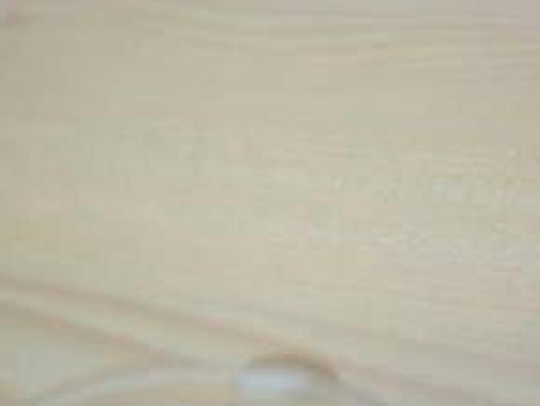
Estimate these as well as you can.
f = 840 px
Seen from the camera, pixel (13, 330) lies at a depth of 18 centimeters.
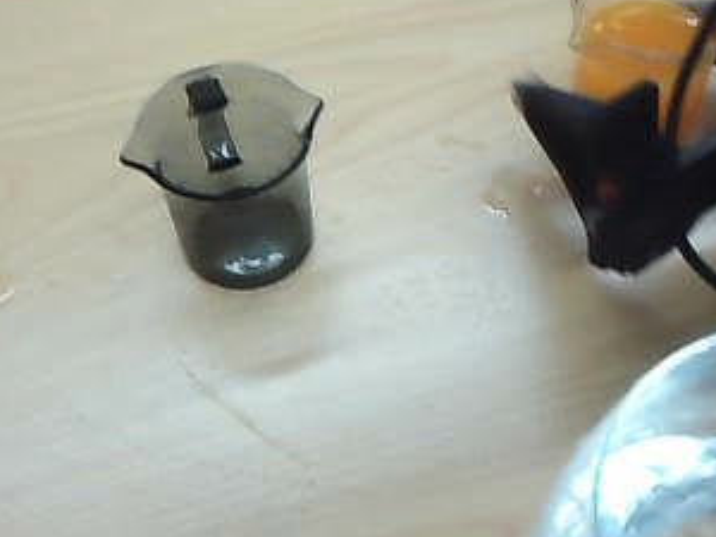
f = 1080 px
Seen from the camera, pixel (254, 194) lies at a depth of 35 centimeters.
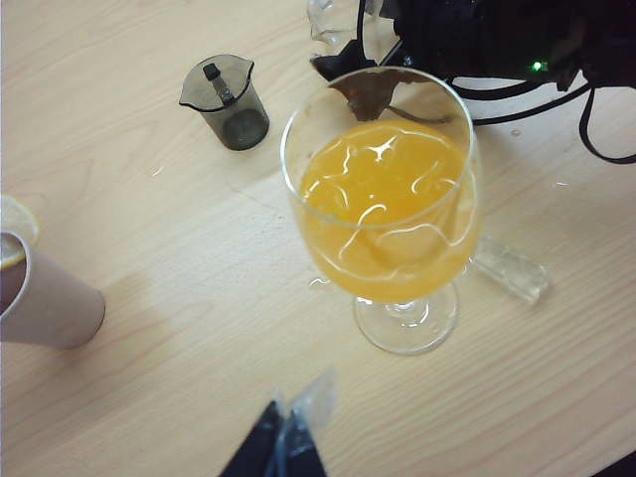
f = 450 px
Seen from the camera, the goblet at pixel (388, 199) lies at a depth of 18 centimeters.
